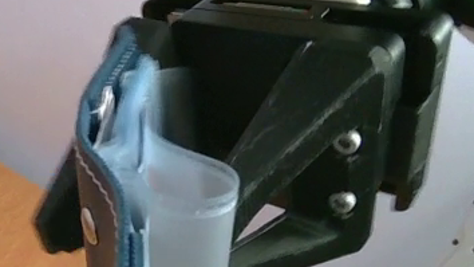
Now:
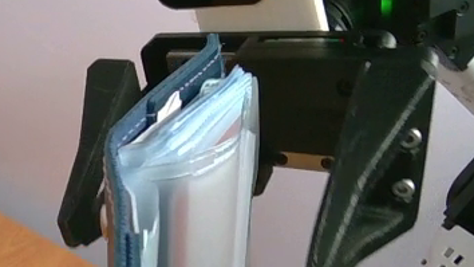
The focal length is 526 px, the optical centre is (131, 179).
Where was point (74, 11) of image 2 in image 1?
out of view
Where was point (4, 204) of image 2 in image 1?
[29, 170]
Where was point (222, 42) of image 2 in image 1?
moved
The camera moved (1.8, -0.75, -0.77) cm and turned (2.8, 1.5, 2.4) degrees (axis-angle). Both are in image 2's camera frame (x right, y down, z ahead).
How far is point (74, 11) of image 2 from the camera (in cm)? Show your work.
Same point in image 1: out of view, so can't triangulate
Estimated depth ~ 75.7 cm
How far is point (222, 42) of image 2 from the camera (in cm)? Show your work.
Same point in image 1: it moved, so can't triangulate
Estimated depth ~ 21.4 cm
